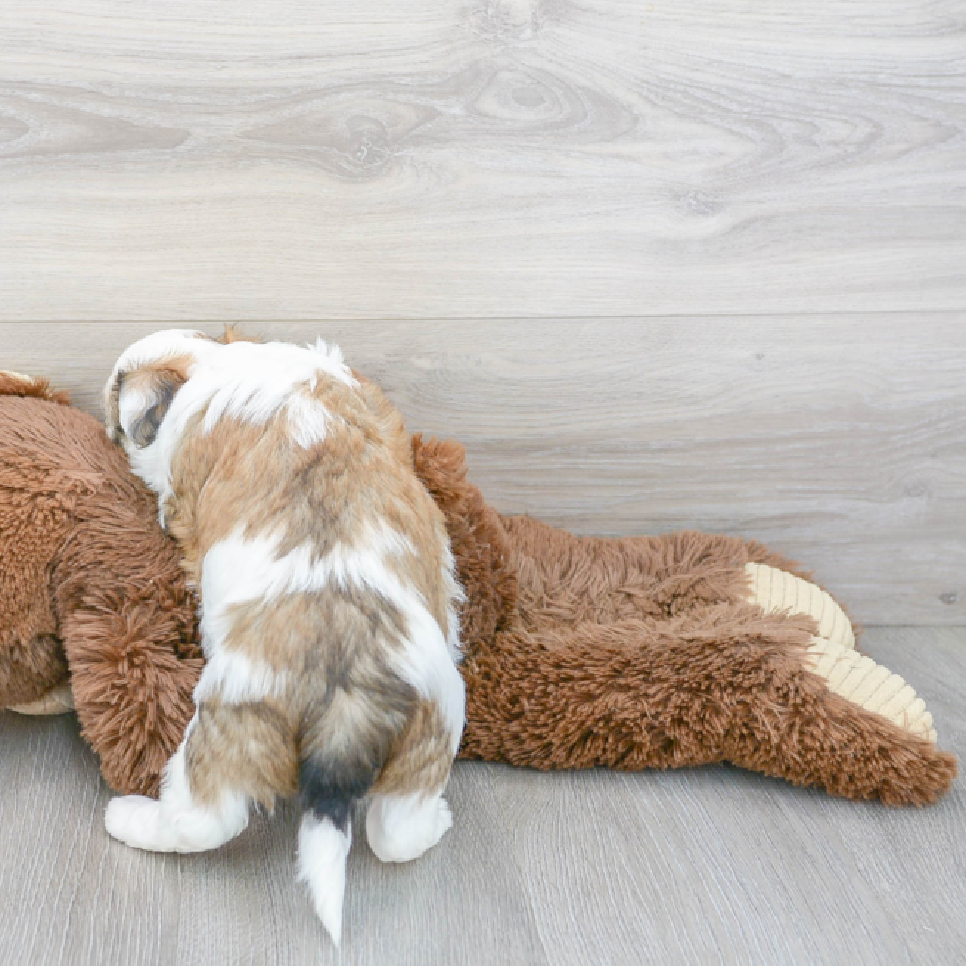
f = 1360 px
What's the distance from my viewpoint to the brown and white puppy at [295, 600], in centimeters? 70 cm.
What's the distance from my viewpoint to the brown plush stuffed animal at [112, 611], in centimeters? 80 cm.
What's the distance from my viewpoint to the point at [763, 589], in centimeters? 88 cm.
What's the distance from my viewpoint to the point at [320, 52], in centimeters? 84 cm.
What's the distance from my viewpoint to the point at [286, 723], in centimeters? 69 cm.
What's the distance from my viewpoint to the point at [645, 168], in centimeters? 87 cm.
